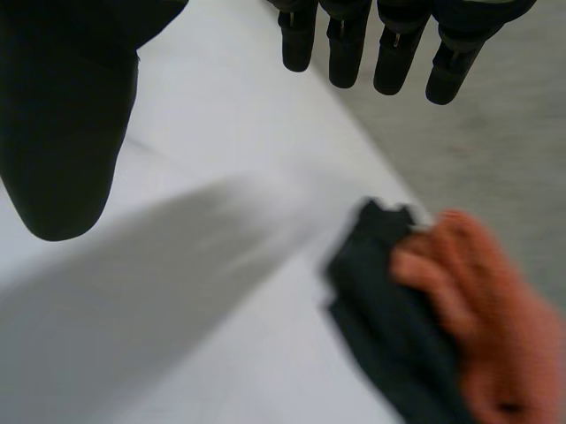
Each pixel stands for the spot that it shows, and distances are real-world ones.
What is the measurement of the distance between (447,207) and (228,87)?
463mm

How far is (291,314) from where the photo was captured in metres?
0.265

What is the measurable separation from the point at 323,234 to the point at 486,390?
18.7 cm

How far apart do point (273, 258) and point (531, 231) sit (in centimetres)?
52.8

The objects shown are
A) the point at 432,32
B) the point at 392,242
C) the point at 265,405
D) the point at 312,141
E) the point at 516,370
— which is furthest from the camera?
the point at 432,32

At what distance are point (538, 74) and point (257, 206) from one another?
0.506 metres

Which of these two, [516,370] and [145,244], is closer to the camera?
[145,244]

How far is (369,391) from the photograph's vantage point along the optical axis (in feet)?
0.909

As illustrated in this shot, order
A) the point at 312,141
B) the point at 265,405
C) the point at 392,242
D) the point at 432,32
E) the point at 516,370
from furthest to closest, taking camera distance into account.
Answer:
the point at 432,32 → the point at 312,141 → the point at 392,242 → the point at 516,370 → the point at 265,405

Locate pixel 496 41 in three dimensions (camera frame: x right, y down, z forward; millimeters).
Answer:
(336, -261, 535)

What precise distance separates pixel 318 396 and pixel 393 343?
0.263ft

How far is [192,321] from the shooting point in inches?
8.07

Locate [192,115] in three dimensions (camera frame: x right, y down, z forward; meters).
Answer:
(-0.079, -0.085, 0.315)

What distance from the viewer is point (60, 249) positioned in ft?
0.579

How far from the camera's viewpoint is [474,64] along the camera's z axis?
55.7 centimetres

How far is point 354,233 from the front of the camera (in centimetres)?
36.5

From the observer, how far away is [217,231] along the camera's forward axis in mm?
259

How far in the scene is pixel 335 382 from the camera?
25.8 cm

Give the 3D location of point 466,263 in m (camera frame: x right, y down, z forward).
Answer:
(0.142, 0.041, 0.263)

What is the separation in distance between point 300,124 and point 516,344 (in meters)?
0.341

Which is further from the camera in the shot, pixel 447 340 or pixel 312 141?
pixel 312 141

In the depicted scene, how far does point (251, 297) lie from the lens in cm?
24.7

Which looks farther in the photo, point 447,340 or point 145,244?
point 447,340
